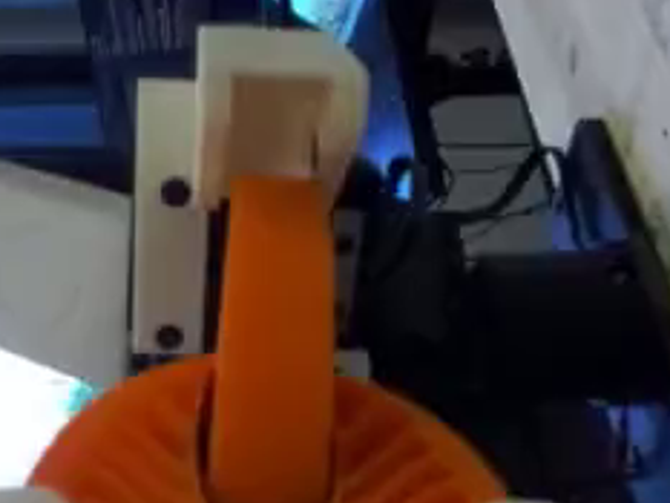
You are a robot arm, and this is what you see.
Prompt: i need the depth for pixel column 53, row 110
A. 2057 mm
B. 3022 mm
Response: B

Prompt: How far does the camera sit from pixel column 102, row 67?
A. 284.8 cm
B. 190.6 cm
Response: B

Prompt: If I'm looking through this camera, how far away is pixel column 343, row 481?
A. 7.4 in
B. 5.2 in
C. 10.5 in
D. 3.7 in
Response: B

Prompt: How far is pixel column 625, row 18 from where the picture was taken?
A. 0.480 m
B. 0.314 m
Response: A

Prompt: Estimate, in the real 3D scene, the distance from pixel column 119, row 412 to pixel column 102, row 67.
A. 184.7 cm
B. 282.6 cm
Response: A

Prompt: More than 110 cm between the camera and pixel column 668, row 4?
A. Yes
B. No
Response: B

